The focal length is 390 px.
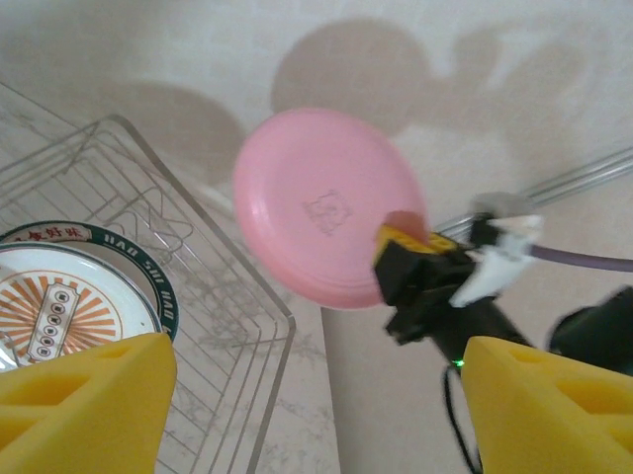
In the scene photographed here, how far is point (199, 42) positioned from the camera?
460 millimetres

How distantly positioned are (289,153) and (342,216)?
7.8 centimetres

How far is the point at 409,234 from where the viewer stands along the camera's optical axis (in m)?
0.333

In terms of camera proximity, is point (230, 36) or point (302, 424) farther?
point (302, 424)

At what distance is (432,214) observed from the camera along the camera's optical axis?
2.767ft

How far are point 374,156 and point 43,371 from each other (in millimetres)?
289

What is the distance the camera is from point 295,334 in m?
0.815

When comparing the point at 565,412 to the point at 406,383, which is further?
the point at 406,383

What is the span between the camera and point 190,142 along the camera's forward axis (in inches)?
23.40

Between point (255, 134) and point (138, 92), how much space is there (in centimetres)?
25.9

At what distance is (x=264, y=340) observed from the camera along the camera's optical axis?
72.3 centimetres

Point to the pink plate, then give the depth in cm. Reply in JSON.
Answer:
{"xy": [326, 202], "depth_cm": 37.1}

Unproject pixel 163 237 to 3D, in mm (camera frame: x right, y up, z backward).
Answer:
(-239, -4, -610)

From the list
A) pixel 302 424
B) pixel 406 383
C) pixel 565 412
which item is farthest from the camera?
pixel 406 383

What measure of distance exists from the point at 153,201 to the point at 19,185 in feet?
0.637

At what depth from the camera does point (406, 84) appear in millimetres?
537

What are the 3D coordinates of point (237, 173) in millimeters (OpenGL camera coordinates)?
(-75, 60, -376)

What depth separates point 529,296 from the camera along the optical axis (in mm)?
751

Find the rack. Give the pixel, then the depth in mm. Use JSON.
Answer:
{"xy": [227, 296], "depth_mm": 681}
